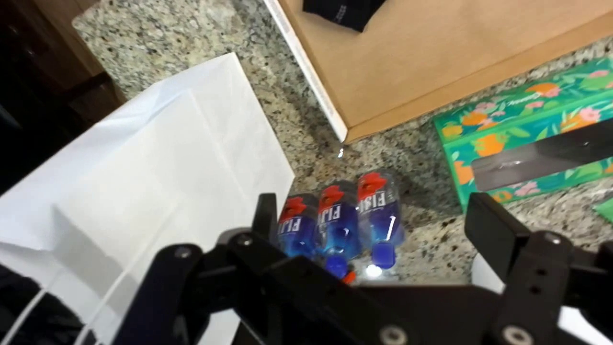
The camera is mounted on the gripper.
Question: Say the depth of pixel 96,109. Report lengths in m. Just the number.
Answer: 1.605

Question: Tell me the distance from the viewpoint to pixel 73,42. Report lengths in m. Just the number.
Answer: 1.443

Question: whats closer to the camera pixel 419,261 or pixel 39,192
Answer: pixel 39,192

Question: Report the depth value at pixel 219,316. Report lengths in m. Just the number.
Answer: 0.358

Question: What's the z-distance of pixel 152,139 from the camera (m)? Just the number.
Answer: 0.323

Question: distance from pixel 419,261 to pixel 73,42 (m)? Just the number.
Answer: 1.603

Question: From where this photo was taken, how far away is pixel 85,223 (m)? Just the number.
Answer: 0.248

